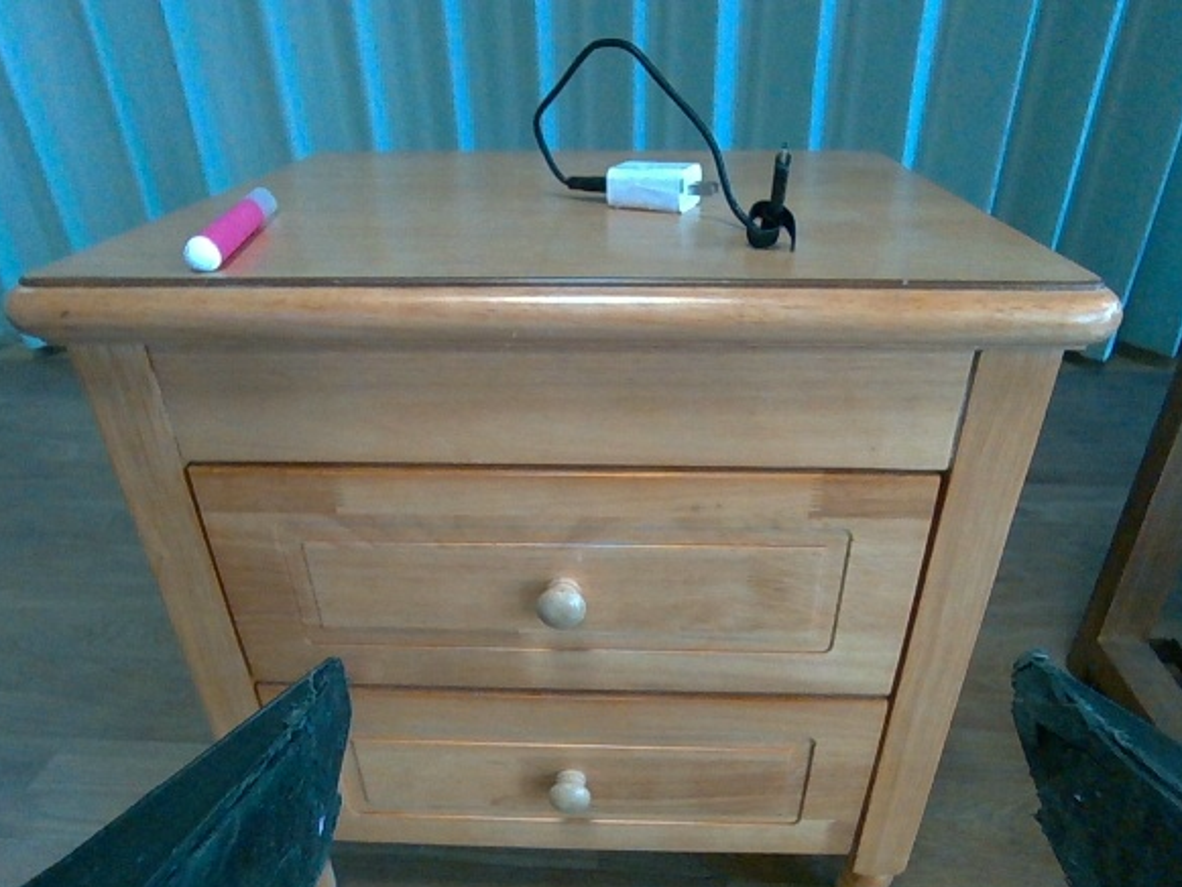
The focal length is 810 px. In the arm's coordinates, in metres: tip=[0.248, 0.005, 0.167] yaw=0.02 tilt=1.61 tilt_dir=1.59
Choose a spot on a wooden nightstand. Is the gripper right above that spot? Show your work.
Wooden nightstand: at (562, 397)
Going straight down, the gripper lands: below the picture
Gap right in the picture ≈ -0.029 m
Gap up in the picture ≈ 0.270 m
Picture right, in the arm's axes = (cos(yaw), sin(yaw)) = (cos(0.02), sin(0.02)) = (1.000, 0.020)
Picture up, in the arm's axes = (-sin(yaw), cos(yaw)) = (-0.020, 1.000)
Move = gap right × picture right + gap up × picture up = -0.029 × (1.000, 0.020) + 0.270 × (-0.020, 1.000) = (-0.034, 0.269) m
Goal = tip + move = (0.248, 0.005) + (-0.034, 0.269) = (0.214, 0.274) m
Distance to move = √((-0.034)² + 0.269²) = 0.271 m
Lined up (within 0.02 m)? 0.271 ≥ 0.02, so no
